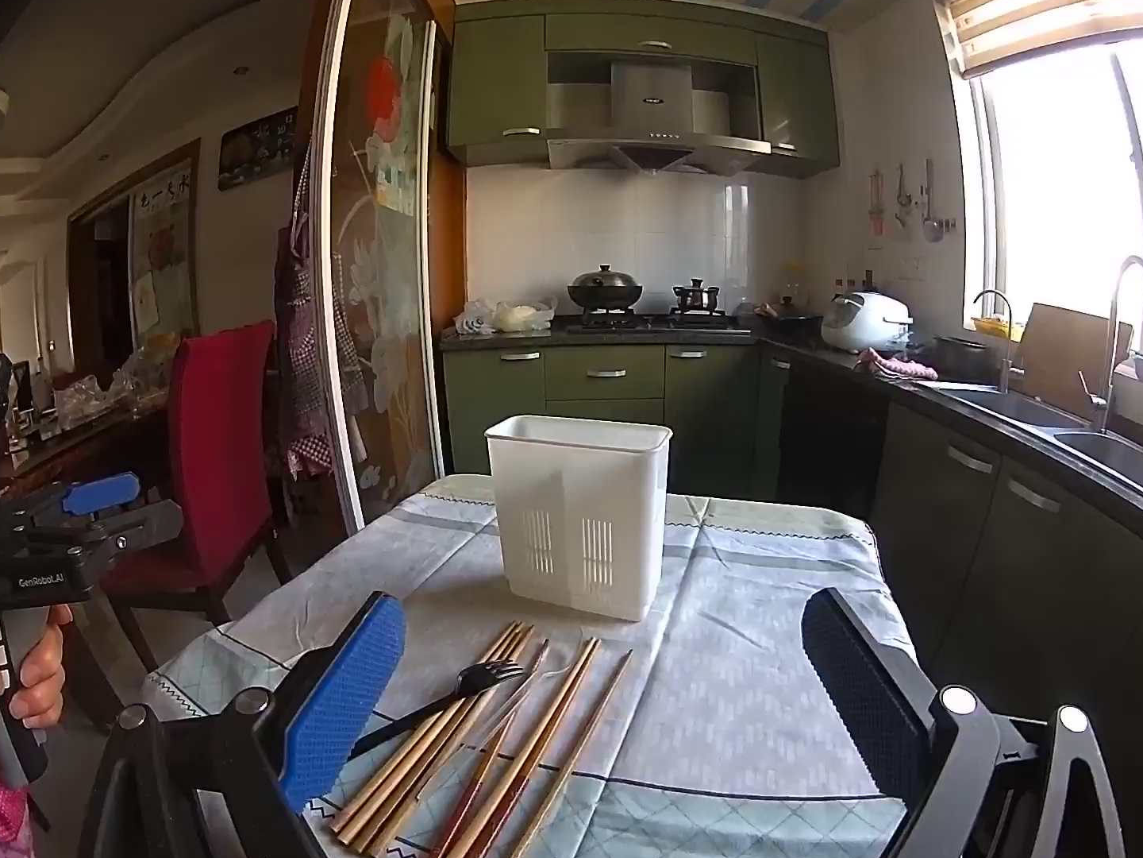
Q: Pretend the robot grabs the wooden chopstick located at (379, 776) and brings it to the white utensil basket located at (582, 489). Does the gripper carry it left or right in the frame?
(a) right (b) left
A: a
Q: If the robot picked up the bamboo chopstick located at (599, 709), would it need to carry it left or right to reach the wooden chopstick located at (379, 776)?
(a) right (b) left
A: b
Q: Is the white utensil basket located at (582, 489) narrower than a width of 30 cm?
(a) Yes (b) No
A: a
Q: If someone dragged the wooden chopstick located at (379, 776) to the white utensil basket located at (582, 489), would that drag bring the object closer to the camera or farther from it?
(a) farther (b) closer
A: a
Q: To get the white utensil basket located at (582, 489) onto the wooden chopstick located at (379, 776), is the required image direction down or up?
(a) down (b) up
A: a
